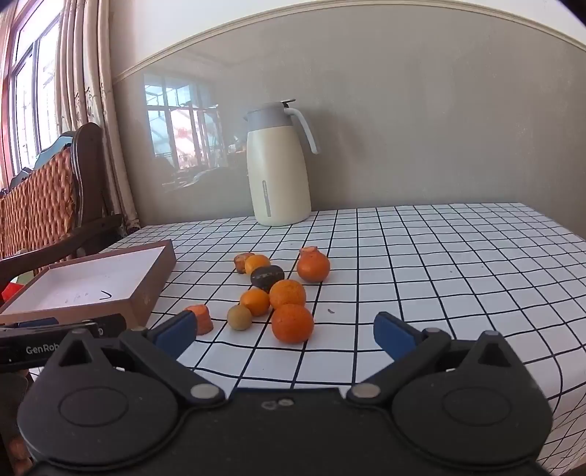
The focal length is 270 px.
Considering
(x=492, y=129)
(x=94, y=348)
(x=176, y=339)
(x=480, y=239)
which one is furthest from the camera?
(x=492, y=129)

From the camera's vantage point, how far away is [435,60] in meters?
0.478

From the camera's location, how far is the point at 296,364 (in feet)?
0.721

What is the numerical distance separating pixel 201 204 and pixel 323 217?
37.8 centimetres

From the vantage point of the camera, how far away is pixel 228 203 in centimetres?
75.6

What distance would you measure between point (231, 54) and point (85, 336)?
0.767 metres

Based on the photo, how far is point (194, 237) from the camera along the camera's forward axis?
613 mm

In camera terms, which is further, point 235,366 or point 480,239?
point 480,239

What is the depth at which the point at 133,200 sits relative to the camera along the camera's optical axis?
83.9 cm

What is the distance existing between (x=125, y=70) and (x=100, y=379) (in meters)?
1.019

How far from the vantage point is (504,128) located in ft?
1.598

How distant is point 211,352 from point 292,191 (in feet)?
1.331

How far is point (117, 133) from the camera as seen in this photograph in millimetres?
732

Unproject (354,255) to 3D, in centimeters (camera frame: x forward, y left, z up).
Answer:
(40.7, -10.2, -1.1)

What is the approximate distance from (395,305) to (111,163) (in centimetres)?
92.4

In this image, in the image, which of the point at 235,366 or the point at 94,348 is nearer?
the point at 94,348

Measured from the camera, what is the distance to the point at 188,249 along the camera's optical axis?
540mm

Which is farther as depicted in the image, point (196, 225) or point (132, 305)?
point (196, 225)

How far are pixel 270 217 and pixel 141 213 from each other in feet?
1.776

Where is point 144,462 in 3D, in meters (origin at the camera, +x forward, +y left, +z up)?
(0.032, 0.025, -0.038)

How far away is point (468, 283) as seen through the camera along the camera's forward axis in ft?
0.912

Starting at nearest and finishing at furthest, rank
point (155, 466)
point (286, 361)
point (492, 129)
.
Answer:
point (155, 466), point (286, 361), point (492, 129)

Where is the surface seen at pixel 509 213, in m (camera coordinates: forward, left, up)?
(0.467, -0.509, 0.081)
